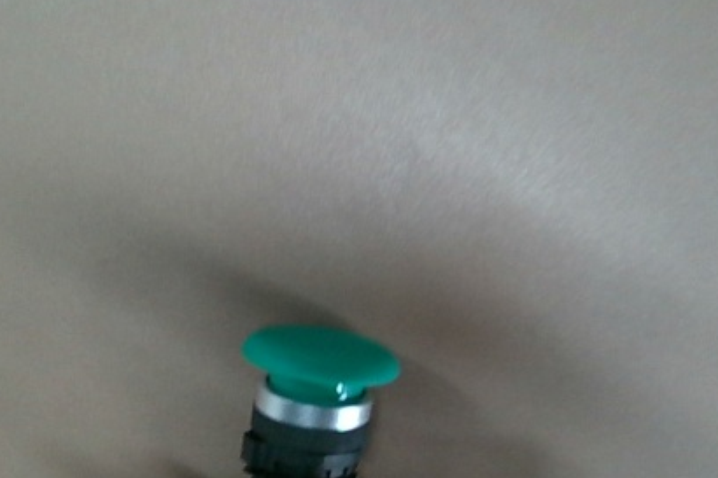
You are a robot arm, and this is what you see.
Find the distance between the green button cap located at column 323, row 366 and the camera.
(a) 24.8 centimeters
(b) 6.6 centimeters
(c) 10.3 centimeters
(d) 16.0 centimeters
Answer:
d
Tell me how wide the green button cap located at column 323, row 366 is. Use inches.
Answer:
0.8 inches
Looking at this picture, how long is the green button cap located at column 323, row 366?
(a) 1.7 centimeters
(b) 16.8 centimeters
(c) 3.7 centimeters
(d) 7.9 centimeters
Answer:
c
